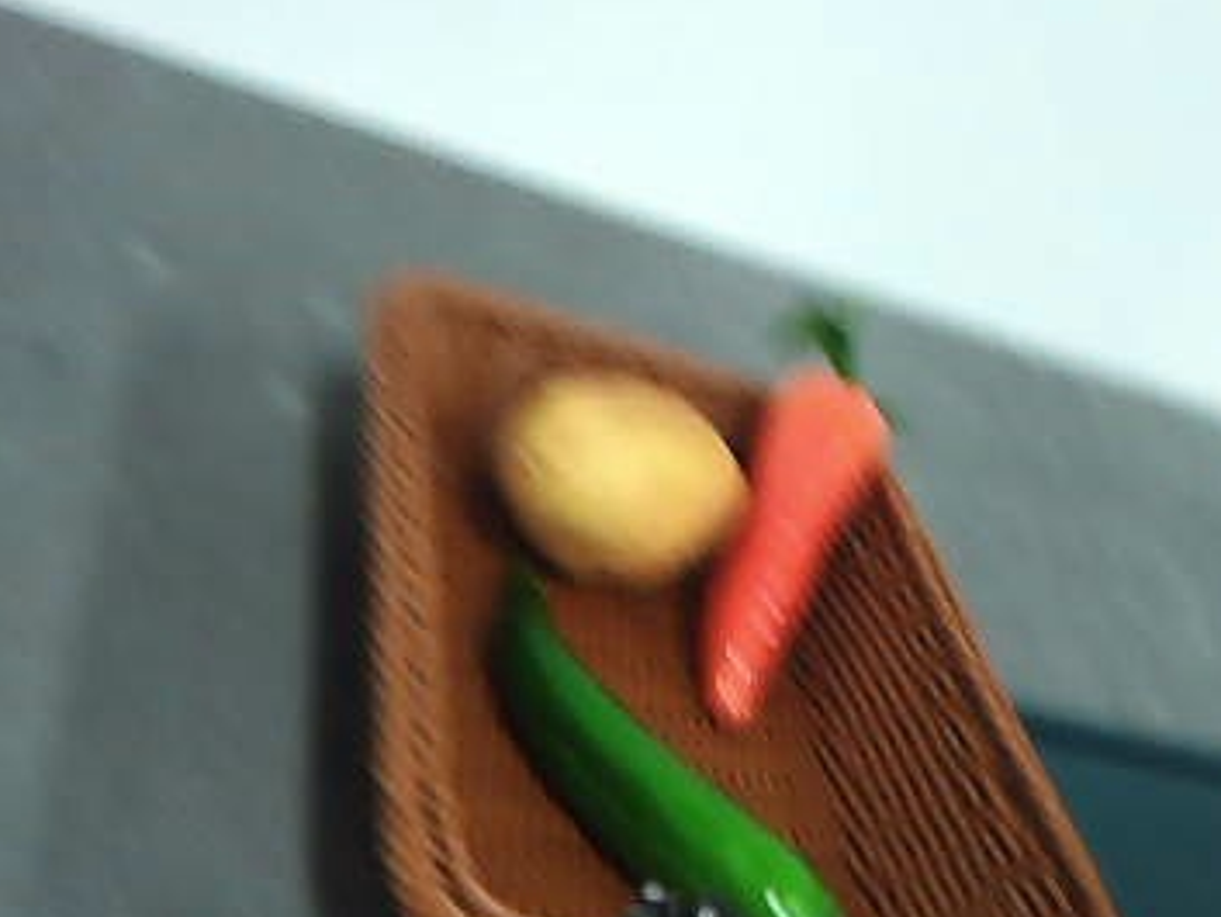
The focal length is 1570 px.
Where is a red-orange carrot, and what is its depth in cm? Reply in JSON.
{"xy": [783, 534], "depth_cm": 51.4}
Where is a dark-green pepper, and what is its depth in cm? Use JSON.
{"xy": [652, 783], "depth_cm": 40.8}
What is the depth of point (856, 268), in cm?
86.1
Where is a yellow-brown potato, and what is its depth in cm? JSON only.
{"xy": [620, 475], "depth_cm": 48.2}
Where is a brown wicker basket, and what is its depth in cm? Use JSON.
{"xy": [977, 894], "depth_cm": 43.1}
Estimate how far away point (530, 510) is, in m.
0.49
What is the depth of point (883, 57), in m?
0.78
